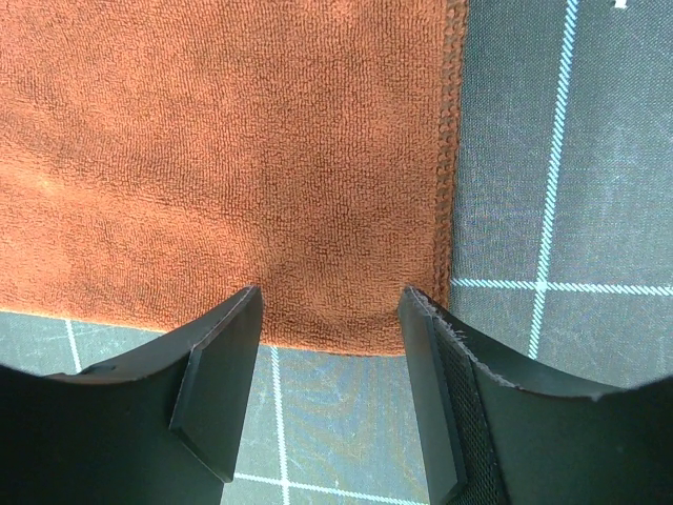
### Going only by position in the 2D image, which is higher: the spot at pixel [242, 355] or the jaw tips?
The jaw tips

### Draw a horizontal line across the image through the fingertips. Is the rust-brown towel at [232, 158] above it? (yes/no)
Yes

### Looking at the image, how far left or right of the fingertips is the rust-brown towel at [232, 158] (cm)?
3.7 cm to the left

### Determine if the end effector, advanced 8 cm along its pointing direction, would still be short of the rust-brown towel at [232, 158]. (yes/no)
No

